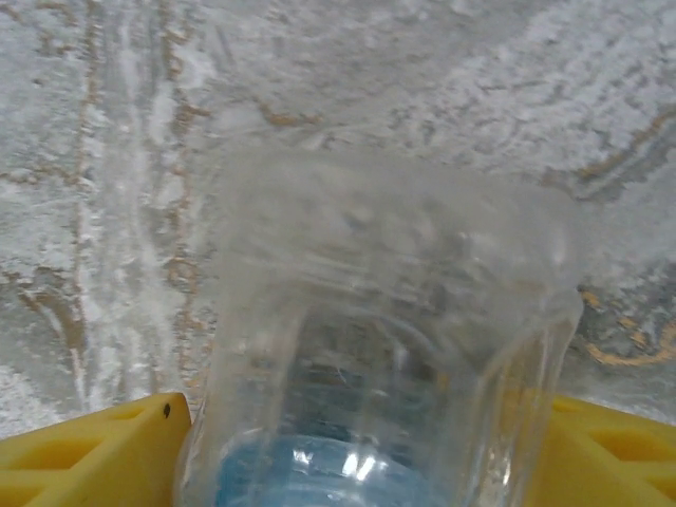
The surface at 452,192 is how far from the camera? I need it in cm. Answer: 10.1
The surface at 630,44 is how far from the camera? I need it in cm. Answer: 8.8
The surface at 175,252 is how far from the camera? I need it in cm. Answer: 12.3
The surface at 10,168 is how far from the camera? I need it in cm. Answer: 13.5
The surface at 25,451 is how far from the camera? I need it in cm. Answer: 6.6
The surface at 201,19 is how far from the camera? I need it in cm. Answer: 11.2
